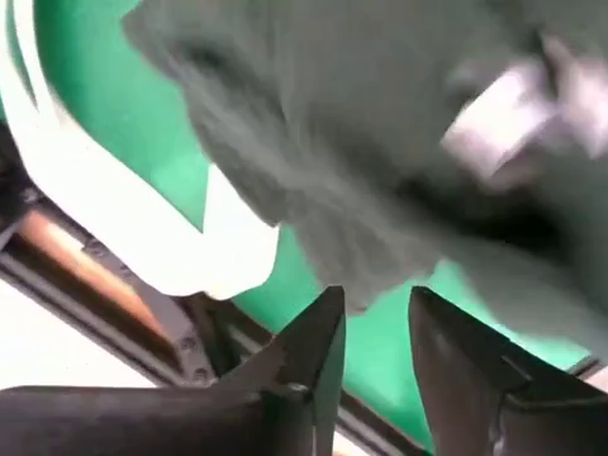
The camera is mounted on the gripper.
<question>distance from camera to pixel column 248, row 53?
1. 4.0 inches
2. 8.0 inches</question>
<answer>2</answer>
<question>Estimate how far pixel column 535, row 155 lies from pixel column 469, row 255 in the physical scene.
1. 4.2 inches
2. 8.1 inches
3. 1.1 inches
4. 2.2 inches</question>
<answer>4</answer>
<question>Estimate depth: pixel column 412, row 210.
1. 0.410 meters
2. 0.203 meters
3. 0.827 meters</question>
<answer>2</answer>
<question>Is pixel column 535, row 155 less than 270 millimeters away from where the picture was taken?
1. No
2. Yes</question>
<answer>2</answer>
